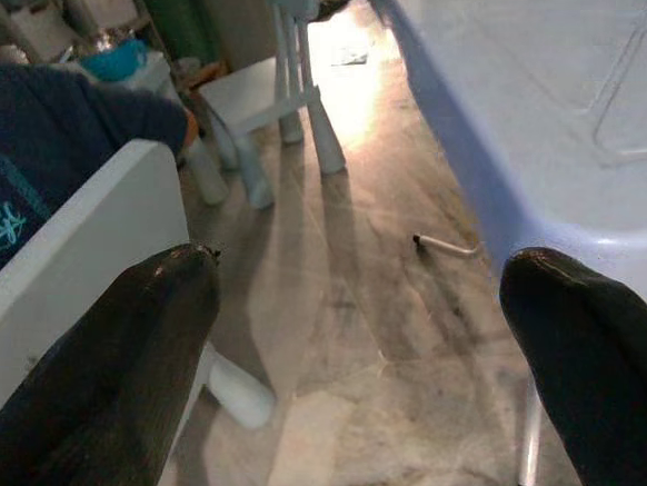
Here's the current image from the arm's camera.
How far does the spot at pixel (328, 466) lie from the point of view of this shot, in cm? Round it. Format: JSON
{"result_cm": 80}
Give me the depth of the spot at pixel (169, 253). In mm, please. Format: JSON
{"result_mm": 87}
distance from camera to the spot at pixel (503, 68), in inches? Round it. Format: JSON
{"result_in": 8}
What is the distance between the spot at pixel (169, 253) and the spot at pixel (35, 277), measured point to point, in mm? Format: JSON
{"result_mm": 315}
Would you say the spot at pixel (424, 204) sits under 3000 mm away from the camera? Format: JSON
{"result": true}
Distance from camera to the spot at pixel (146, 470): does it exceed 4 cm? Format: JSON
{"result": true}
